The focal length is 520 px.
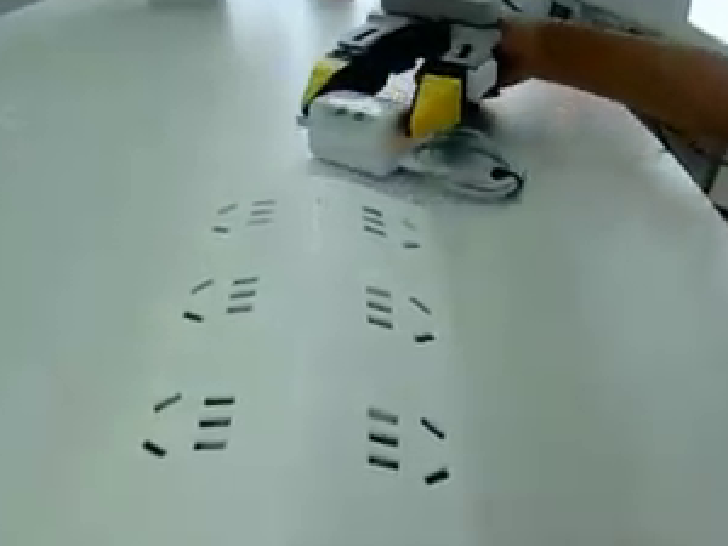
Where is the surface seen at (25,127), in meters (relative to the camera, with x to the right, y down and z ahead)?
(-0.236, -0.118, 0.306)

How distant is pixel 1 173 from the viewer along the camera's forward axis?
0.824 feet

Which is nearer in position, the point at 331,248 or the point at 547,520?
the point at 547,520

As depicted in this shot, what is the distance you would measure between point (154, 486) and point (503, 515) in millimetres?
98

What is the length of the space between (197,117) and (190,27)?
0.328 metres

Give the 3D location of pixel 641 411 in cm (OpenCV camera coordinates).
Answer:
(11.1, 4.7, 17.5)

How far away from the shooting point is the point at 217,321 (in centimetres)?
14.7

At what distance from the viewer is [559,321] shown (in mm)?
206

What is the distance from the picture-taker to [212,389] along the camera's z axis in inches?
4.53

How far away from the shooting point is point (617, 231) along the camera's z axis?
0.923 feet

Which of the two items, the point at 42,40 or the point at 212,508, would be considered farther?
the point at 42,40

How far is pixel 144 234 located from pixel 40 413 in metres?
0.100

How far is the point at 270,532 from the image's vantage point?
8.9 cm

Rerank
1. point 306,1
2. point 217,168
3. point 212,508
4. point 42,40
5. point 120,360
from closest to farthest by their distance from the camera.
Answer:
point 212,508
point 120,360
point 217,168
point 42,40
point 306,1

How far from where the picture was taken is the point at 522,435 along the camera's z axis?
0.518ft

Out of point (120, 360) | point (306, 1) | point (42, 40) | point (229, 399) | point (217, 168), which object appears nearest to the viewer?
point (229, 399)

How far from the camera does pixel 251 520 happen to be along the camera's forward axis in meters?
0.090

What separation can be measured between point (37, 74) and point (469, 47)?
405mm

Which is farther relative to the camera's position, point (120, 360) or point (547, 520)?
point (120, 360)

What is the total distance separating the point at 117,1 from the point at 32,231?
32.84 inches

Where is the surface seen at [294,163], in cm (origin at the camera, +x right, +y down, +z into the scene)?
(-3.6, -6.1, 27.9)

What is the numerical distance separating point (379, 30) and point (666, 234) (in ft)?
0.739

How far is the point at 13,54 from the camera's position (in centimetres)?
49.9
